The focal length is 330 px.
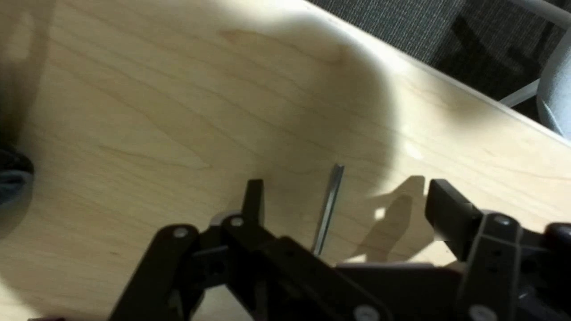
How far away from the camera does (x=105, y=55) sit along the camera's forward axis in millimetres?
149

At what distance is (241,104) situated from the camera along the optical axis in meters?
0.158

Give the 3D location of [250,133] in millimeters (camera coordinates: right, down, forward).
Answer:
(-19, -14, 162)

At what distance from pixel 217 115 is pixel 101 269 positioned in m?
0.112

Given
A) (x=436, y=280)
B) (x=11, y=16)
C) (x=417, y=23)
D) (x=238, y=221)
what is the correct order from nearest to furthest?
(x=436, y=280), (x=238, y=221), (x=11, y=16), (x=417, y=23)

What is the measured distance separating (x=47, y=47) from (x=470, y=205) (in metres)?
0.195

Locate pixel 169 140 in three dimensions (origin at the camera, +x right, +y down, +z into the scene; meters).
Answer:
(-0.059, -0.010, 0.162)

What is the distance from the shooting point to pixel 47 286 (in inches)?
7.37

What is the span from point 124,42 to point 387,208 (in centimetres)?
15.4

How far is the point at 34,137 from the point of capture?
0.524ft

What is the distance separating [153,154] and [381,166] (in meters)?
0.116

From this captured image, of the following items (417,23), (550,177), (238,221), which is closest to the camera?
(238,221)

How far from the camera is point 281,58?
0.152 m

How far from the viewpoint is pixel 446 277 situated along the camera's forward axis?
9.3 centimetres

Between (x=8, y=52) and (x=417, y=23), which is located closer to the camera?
(x=8, y=52)

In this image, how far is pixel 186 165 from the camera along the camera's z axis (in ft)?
0.547

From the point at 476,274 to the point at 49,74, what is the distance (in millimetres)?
185

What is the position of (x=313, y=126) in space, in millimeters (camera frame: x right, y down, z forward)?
(13, -17, 162)

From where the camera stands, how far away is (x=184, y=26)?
0.479ft

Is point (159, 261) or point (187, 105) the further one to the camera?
point (187, 105)

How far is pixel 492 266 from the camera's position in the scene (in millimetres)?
88

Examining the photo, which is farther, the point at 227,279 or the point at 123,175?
the point at 123,175

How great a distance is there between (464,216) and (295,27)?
0.107m
